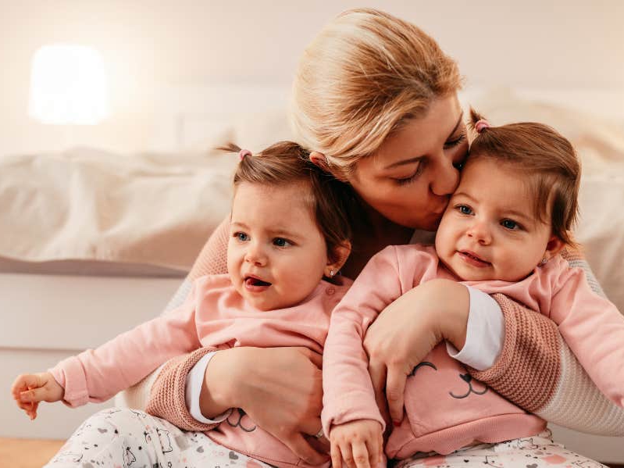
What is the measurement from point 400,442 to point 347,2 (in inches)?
111

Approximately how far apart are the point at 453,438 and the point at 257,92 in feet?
8.98

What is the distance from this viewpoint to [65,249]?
54.1 inches

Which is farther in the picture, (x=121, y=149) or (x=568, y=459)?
(x=121, y=149)

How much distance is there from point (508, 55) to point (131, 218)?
2.46 metres

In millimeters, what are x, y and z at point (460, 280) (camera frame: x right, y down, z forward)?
(184, 57, 947)

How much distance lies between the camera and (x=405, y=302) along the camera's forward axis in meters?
0.86

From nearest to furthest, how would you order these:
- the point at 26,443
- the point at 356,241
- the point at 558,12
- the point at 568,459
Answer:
the point at 568,459 → the point at 356,241 → the point at 26,443 → the point at 558,12

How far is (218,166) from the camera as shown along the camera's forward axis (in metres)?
2.03

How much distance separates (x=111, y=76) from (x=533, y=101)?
1881 millimetres

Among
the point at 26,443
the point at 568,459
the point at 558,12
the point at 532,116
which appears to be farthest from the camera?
the point at 558,12

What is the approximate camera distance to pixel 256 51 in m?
3.46

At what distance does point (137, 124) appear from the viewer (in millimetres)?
3560

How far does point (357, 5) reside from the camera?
3.42 metres

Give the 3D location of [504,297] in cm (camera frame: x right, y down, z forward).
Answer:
(22, 7, 89)

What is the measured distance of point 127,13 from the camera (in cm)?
345

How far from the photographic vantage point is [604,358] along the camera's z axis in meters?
0.83

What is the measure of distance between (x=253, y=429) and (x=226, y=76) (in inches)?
111

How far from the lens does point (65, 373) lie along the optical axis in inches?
36.3

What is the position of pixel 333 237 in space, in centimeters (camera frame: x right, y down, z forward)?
(3, 0, 97)

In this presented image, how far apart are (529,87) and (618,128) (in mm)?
430

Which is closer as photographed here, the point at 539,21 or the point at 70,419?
the point at 70,419

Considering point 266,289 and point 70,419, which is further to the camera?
point 70,419
